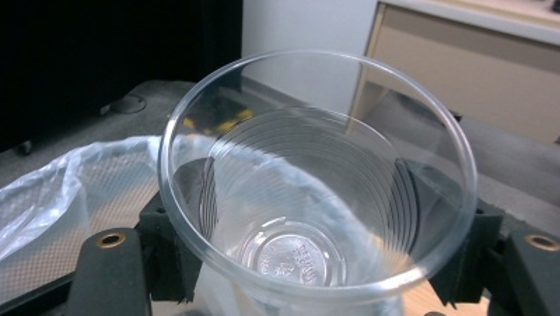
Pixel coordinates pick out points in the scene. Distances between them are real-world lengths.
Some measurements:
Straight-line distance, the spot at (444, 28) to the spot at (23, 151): 1.94 m.
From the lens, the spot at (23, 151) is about 1.43 m away.
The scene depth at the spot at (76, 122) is 1.62 m.
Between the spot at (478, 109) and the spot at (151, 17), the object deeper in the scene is the spot at (151, 17).
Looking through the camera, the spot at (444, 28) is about 1.17 m away.
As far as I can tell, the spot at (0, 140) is 1.29 m from the camera.
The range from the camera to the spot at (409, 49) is 1.29 m.
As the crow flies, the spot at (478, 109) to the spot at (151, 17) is 1.65 m.
